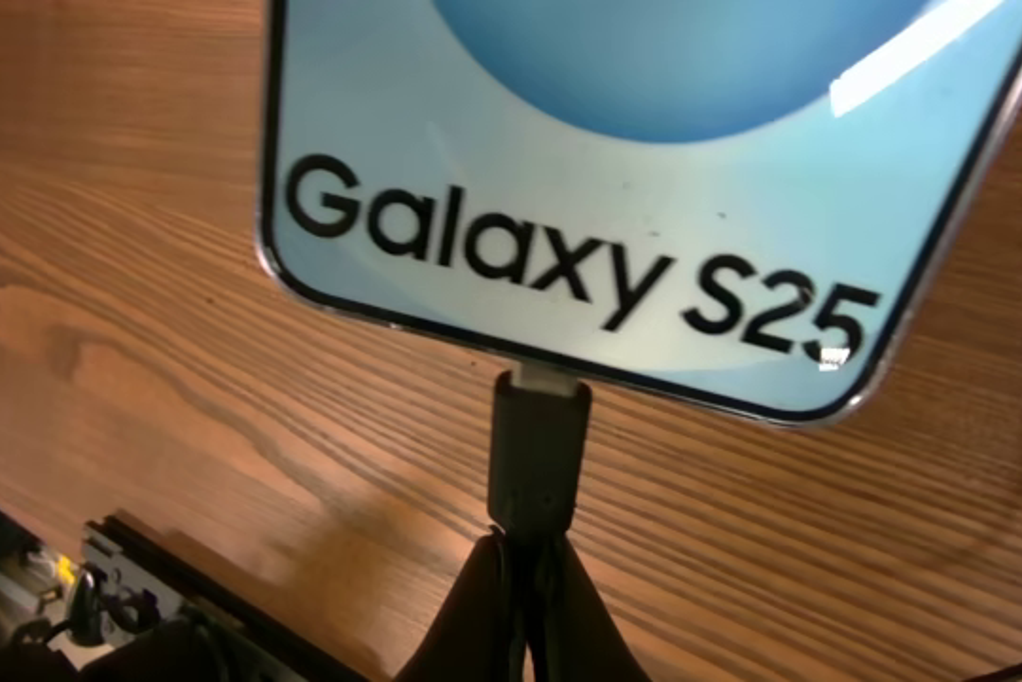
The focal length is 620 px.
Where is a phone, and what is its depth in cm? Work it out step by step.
Pixel: (627, 190)
Edge pixels: (260, 212), (962, 212)
Size in pixels = 962 - 260 = 702 px
Actual size ≈ 7.1 cm
Distance = focal length × actual size / size in pixels = 620 × 7.1 / 702 = 6.3 cm
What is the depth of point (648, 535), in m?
0.283
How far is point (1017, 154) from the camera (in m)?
0.220
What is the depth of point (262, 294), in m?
0.380
